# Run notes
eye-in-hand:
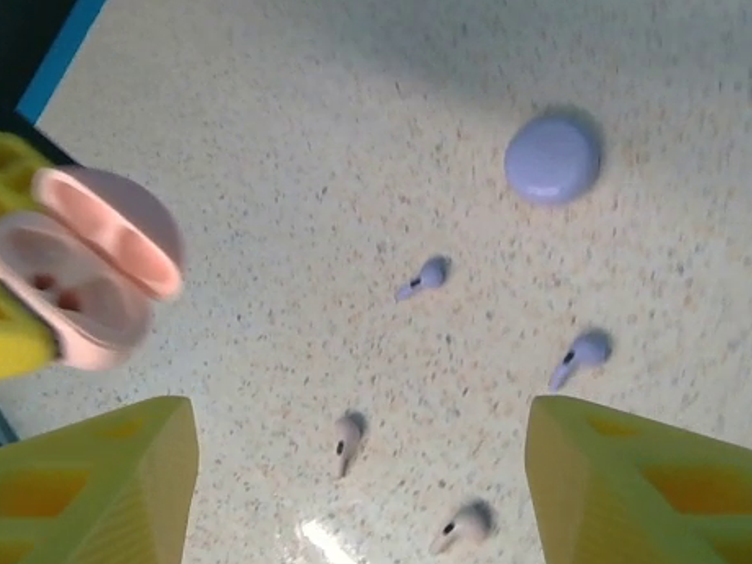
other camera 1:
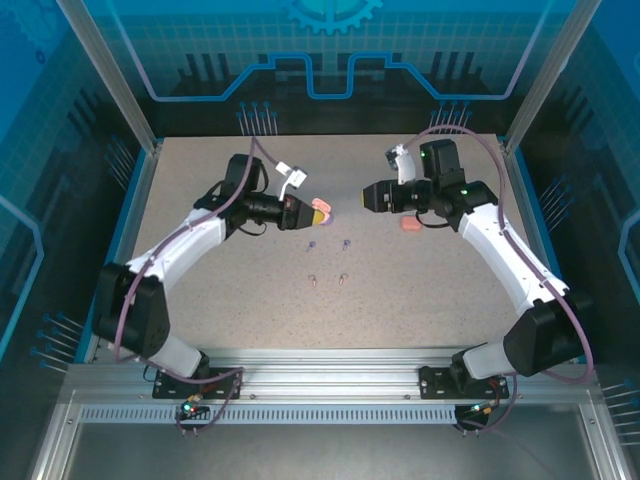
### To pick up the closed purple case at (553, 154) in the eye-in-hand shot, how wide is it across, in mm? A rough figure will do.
50 millimeters, roughly.

